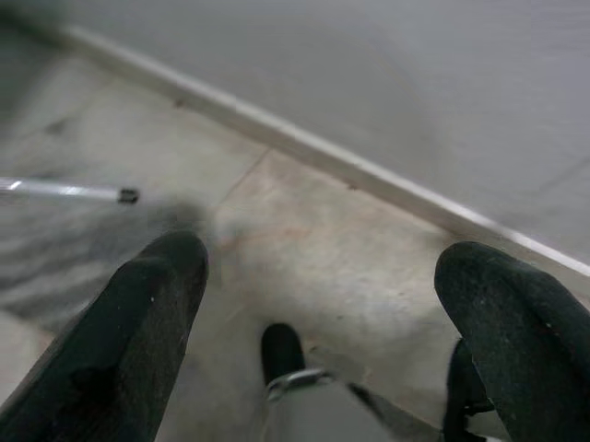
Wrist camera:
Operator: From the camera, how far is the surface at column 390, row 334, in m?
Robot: 0.649 m
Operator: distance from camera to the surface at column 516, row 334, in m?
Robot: 0.070 m
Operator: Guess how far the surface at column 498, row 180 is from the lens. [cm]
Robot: 50.2 cm
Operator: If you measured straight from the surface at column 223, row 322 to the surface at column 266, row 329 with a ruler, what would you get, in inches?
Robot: 3.0 in
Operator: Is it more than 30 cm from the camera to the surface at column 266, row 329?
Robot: yes
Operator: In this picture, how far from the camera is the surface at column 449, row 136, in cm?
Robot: 46.6 cm
